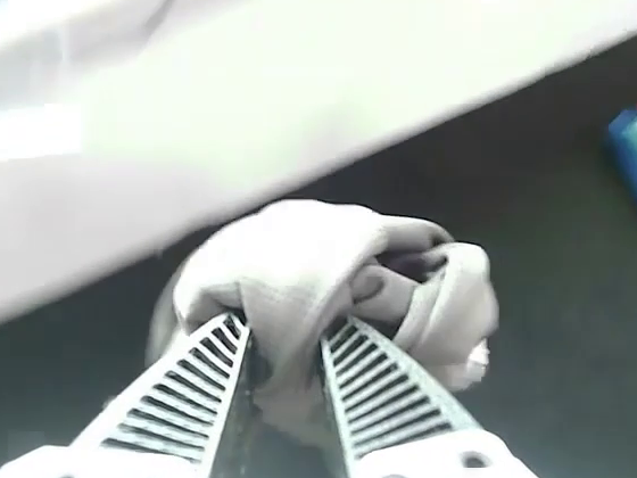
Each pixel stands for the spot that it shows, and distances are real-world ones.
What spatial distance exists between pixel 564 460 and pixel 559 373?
0.069 metres

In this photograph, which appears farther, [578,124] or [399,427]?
[578,124]

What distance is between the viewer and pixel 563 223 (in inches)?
20.14

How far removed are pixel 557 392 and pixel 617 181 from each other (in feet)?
0.790

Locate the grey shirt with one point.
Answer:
(313, 265)

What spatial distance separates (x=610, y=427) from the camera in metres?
0.377

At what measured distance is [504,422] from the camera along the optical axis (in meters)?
0.412

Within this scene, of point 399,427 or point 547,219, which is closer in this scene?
point 399,427

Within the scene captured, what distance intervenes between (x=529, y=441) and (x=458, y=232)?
0.231m

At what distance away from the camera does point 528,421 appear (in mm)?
405

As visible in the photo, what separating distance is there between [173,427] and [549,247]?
48.3 cm

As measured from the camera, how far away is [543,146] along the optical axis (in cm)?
59.4

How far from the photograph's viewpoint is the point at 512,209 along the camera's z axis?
1.807 feet

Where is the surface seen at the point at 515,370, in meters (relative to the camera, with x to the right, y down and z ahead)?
(0.168, 0.112, 0.436)

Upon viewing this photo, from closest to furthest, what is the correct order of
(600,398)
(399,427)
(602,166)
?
(399,427)
(600,398)
(602,166)

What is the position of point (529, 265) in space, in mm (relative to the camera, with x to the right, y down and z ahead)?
(206, 26, 497)

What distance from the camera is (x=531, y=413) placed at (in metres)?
0.408

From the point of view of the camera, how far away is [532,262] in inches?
19.63
